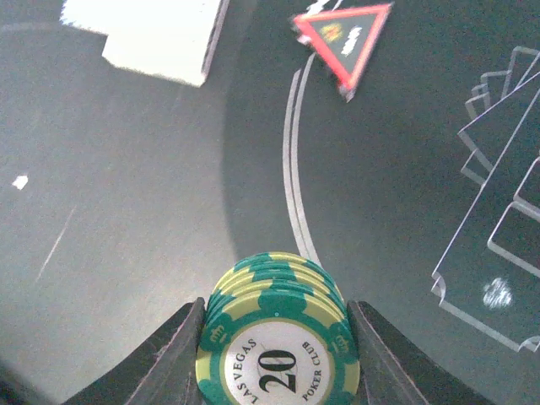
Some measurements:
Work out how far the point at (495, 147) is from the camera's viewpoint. Somewhere near 22.1 cm.
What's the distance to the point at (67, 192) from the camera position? Depth: 23.5 cm.
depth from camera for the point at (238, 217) About 22.8 cm from the camera.
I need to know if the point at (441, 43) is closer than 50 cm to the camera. Yes.
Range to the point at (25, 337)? Depth: 23.3 cm.
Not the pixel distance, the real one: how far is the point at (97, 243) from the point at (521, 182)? My estimate is 29.4 cm.
